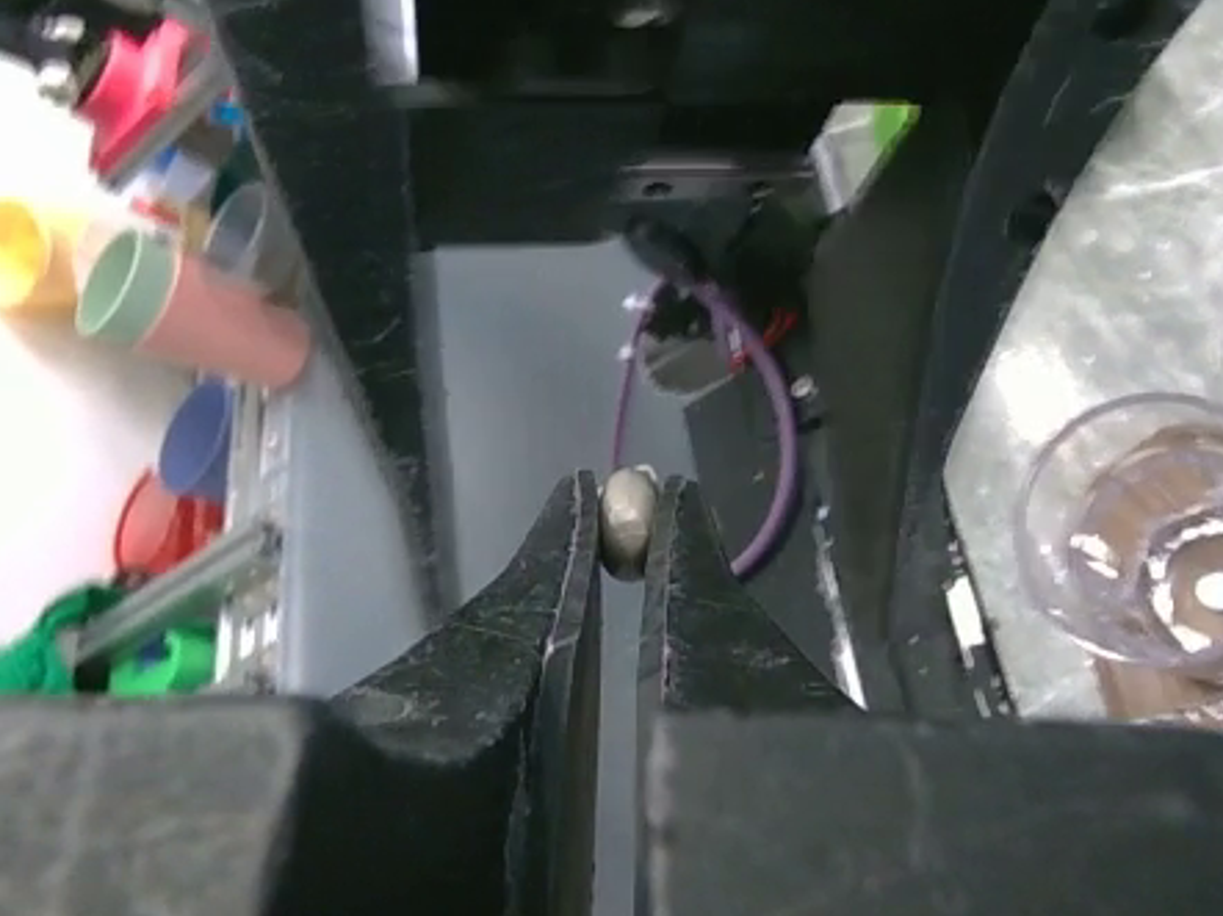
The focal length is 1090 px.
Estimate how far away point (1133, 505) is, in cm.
41.2
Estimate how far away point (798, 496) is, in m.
0.543
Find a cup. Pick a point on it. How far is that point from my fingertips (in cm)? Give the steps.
Where the fingertips would meet: at (634, 503), depth ≈ 14.9 cm
Cup: at (23, 247), depth ≈ 230.0 cm
Ahead = object depth - fingertip depth = 230.0 - 14.9 = 215.1 cm
Right of the fingertips ≈ -138.2 cm
Down from the fingertips ≈ -27.5 cm
Straight-line distance = √(ahead² + right² + down²) = √(215.1² + (-138.2)² + (-27.5)²) = 257.1 cm
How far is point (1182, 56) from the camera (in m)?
0.504
